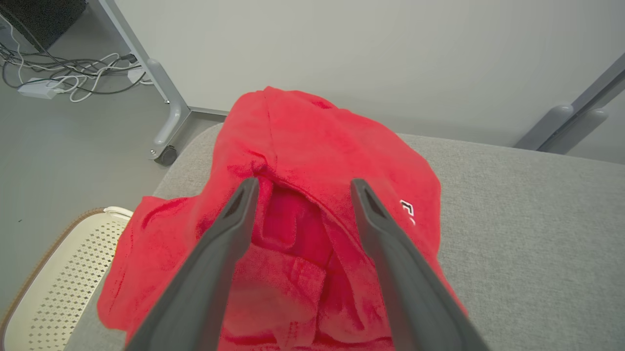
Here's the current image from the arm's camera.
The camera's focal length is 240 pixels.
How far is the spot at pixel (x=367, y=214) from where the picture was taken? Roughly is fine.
0.08 meters
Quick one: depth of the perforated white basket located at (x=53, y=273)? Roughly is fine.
0.47 meters
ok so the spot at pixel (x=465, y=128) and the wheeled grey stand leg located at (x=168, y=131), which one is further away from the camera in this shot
The wheeled grey stand leg located at (x=168, y=131)
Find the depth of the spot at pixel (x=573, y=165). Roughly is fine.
0.25 meters
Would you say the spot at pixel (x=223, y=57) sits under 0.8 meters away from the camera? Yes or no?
Yes
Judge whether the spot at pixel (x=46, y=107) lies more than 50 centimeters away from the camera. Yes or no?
Yes
